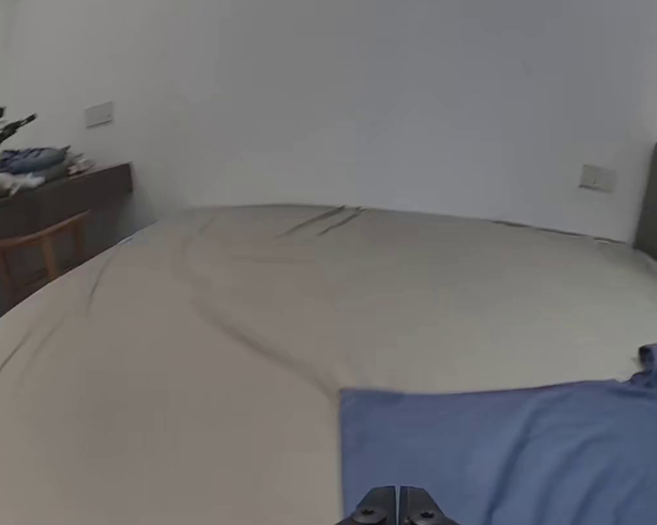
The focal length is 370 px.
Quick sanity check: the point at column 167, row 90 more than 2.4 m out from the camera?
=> no
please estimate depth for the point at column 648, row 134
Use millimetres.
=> 1114 mm
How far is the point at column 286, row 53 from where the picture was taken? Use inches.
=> 50.9 in
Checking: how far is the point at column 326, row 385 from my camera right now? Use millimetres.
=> 453 mm
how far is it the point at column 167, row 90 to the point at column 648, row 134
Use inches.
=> 79.1 in
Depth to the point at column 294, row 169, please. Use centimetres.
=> 144.1 cm
